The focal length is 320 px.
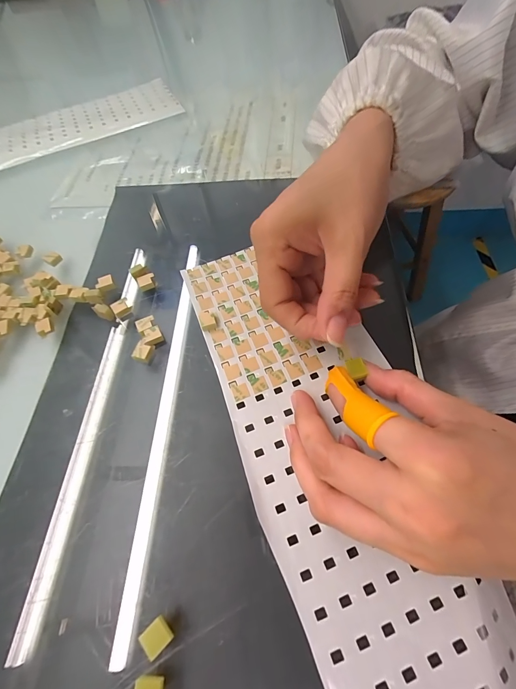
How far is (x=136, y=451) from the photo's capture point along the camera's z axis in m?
0.92

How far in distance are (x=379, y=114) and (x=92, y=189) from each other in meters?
0.27

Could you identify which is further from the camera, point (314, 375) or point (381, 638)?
point (314, 375)

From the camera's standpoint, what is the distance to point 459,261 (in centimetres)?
124.4

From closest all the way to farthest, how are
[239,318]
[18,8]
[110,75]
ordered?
[239,318] < [18,8] < [110,75]

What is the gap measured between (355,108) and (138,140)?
0.856 ft

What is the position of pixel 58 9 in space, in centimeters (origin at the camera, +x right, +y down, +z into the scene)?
(-35.1, -59.0, 56.3)

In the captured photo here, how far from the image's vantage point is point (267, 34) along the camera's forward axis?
695 mm

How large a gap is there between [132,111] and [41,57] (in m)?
0.48

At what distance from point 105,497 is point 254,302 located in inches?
37.19

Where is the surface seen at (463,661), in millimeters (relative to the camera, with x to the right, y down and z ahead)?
(81, 126, 127)

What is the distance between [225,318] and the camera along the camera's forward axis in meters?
0.22

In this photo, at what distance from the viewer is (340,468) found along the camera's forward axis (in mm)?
135

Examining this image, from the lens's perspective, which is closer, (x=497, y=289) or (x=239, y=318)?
(x=239, y=318)

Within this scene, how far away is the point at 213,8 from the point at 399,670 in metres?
0.92

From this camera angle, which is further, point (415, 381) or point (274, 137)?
point (274, 137)

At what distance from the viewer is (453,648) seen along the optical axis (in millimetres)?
129

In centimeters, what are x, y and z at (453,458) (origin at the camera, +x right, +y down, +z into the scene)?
(7.0, 4.1, 11.5)

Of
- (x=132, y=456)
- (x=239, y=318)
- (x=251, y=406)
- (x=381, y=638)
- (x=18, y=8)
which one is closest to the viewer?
(x=381, y=638)

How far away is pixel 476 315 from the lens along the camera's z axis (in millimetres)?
348

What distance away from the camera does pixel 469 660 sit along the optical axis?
0.417ft

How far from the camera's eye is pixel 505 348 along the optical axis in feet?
1.03

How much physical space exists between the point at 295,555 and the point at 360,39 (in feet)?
3.94
